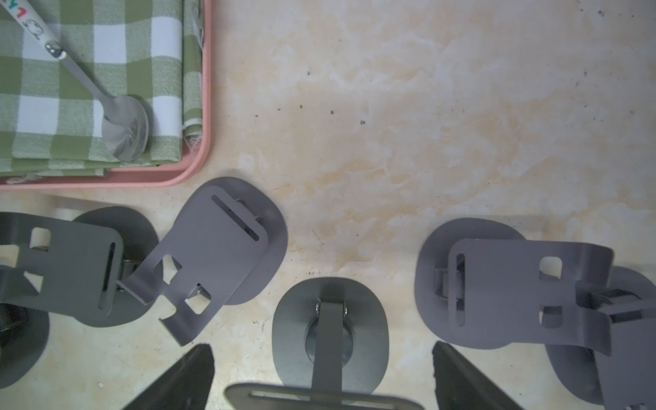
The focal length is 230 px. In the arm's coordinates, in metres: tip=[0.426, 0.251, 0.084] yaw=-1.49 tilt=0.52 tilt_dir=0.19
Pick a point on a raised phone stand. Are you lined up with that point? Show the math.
Raised phone stand: at (362, 319)
Spot straight below the gripper: (330, 305)
Gap right in the image: about 0.022 m
Gap up in the image: about -0.011 m
Image right, in the arm's axes = (cos(yaw), sin(yaw)) = (cos(-1.49), sin(-1.49)) = (0.081, -0.997)
Image up, in the arm's axes = (-sin(yaw), cos(yaw)) = (0.997, 0.081)
Move = gap right * image right + gap up * image up = 0.022 * (0.081, -0.997) + (-0.011) * (0.997, 0.081) = (-0.009, -0.023) m
Goal = tip + move = (0.426, 0.251) + (-0.009, -0.023) = (0.417, 0.228) m
Length of the move = sqrt((-0.009)^2 + (-0.023)^2) = 0.025 m
Lined up (within 0.02 m)? 0.025 >= 0.02, so no
